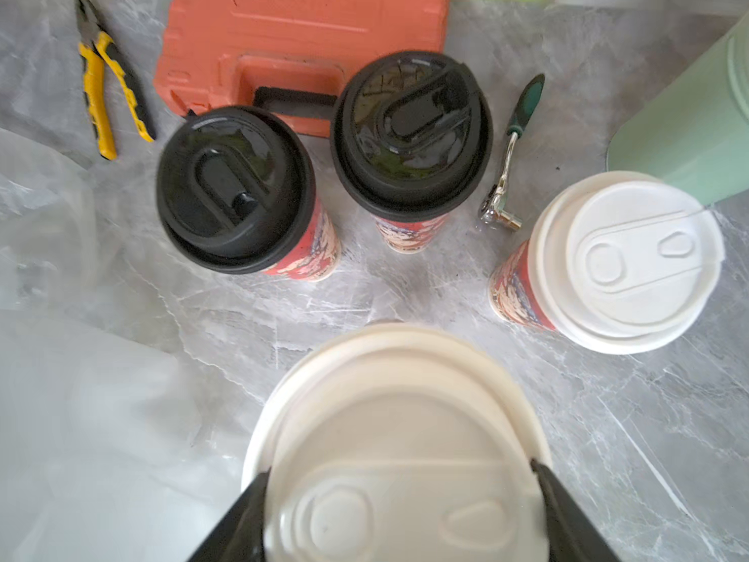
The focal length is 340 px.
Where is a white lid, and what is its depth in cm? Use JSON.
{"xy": [397, 441], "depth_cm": 8.3}
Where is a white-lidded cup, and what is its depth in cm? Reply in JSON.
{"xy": [613, 274], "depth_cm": 16.6}
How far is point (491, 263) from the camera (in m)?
0.351
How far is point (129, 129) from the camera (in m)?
0.378
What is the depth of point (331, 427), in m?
0.084
